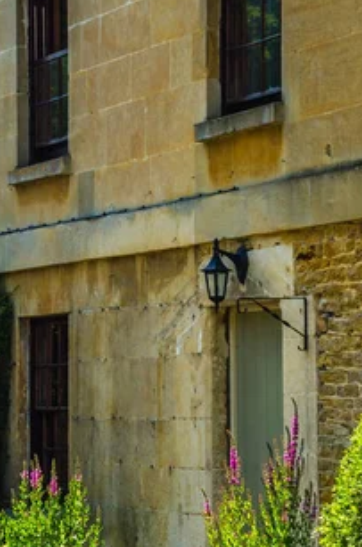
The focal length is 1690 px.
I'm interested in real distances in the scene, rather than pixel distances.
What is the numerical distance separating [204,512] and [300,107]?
2.92 m

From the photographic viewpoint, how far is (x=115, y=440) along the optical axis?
44.7 ft

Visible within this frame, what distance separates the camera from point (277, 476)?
35.2ft

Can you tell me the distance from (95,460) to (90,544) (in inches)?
37.6

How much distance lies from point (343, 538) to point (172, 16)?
6802mm

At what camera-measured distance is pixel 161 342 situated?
13066 mm

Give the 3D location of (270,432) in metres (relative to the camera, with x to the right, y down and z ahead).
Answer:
(0.64, 1.13, 12.03)

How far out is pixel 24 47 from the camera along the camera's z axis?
15498 mm

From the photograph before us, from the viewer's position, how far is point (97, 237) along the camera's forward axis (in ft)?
45.6

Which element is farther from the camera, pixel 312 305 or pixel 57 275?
pixel 57 275

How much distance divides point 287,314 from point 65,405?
3.59m

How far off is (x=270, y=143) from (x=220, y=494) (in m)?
2.58

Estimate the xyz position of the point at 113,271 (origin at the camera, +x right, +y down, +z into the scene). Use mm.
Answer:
(-552, -14, 13793)

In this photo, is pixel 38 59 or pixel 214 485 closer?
pixel 214 485

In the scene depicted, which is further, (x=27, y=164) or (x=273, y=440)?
(x=27, y=164)

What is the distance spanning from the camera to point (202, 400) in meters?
12.5

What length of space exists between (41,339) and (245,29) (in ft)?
12.8

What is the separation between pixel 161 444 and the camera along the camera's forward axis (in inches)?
512

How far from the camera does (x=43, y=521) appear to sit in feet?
40.1

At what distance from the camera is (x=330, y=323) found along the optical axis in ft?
36.7

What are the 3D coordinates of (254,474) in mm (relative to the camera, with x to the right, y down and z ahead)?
(531, 1462, 12244)
